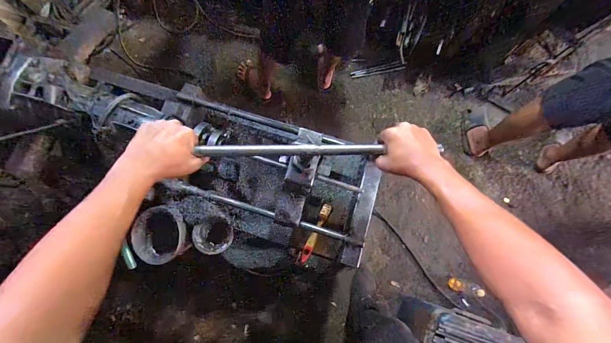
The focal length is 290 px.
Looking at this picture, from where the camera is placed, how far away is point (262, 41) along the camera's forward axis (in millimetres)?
1480

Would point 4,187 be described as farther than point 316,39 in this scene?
No

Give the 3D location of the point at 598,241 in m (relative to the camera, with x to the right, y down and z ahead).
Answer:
(1.407, 0.338, 1.397)

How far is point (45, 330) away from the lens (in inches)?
8.87

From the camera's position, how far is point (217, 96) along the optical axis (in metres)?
1.52

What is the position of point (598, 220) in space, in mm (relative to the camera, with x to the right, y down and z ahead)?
(1437, 238, 1423)

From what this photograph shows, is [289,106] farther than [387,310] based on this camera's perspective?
Yes

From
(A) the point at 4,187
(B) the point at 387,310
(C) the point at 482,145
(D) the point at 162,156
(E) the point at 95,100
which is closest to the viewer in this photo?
(D) the point at 162,156

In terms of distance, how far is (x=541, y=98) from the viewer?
1.37 m

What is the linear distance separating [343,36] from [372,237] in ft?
3.26

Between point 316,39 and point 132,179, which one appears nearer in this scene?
point 132,179

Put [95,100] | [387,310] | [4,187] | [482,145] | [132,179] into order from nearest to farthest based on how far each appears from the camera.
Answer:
[132,179]
[95,100]
[4,187]
[387,310]
[482,145]

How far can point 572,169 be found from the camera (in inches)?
57.51

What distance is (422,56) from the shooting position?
4.727 feet

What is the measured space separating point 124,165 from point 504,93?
5.533 ft

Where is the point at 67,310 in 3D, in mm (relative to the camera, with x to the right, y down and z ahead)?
(-200, 117, 245)

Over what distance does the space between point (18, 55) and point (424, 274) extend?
1.47 m

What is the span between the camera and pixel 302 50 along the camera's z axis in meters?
1.49

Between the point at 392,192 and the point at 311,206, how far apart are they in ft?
2.44

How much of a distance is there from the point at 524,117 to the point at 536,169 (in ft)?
0.89

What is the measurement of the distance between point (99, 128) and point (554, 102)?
1.74 m

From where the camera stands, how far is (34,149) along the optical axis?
72.4 cm

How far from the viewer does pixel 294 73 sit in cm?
153.1
